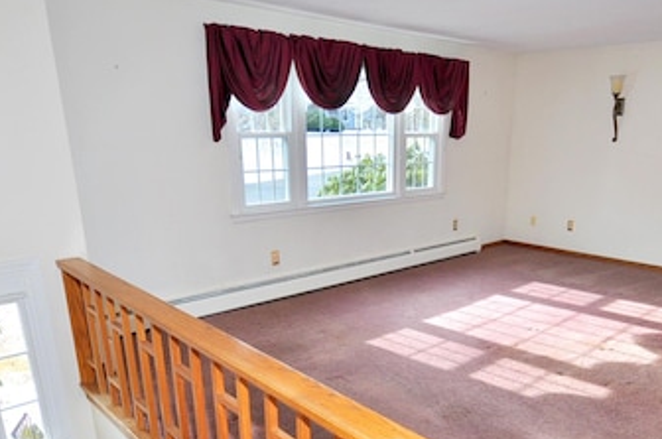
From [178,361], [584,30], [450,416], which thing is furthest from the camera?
[584,30]

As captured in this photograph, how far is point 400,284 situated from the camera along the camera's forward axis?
505 cm

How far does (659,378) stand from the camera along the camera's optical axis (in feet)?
9.64

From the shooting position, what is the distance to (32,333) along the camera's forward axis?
290 cm

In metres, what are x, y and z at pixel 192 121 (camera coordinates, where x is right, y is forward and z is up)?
(-0.95, 4.06, 0.66)

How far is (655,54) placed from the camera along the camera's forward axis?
5150 millimetres

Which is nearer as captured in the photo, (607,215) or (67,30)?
(67,30)

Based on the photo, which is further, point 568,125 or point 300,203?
point 568,125

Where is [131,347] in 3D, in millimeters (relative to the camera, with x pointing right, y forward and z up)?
(-897, 2532, -596)

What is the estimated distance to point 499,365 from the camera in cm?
323

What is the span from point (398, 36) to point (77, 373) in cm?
379

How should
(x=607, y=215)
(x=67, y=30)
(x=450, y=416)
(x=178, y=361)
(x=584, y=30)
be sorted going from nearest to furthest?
(x=178, y=361) < (x=450, y=416) < (x=67, y=30) < (x=584, y=30) < (x=607, y=215)

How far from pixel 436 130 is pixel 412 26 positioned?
132 centimetres

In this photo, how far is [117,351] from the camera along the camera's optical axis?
8.81 ft

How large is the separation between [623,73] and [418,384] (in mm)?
4159

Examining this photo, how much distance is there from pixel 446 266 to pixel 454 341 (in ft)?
6.82

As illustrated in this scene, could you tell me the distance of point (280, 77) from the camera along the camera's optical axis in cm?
429

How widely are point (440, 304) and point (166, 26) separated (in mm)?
2840

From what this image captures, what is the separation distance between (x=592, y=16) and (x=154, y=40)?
119 inches

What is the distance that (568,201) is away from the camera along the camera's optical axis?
597 cm

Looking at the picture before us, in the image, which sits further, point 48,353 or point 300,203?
point 300,203

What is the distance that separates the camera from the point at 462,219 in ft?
20.0

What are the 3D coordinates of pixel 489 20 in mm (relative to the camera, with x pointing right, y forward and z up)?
(1223, 4225, 1479)
